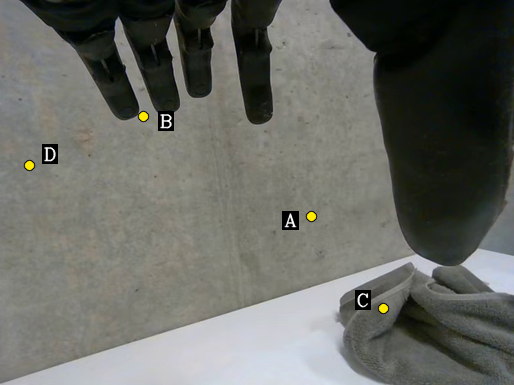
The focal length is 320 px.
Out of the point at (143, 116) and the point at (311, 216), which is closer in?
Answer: point at (143, 116)
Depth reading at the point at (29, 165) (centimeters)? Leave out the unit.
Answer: 54.8
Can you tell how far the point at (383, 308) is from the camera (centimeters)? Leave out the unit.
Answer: 45.9
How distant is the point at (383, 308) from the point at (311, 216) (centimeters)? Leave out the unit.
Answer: 32.0
